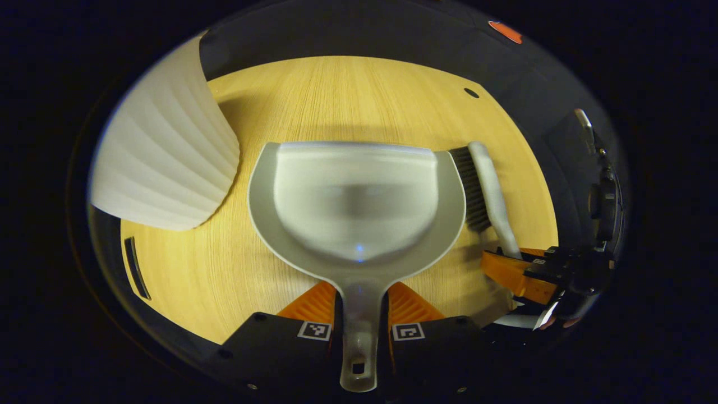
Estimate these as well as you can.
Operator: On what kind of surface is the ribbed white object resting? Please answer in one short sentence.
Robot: It is resting on a light wood-grain tabletop.
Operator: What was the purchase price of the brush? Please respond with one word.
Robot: Unknown
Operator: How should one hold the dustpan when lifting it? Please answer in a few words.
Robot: Firmly by its handle, kept level.
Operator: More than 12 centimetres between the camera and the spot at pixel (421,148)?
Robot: yep
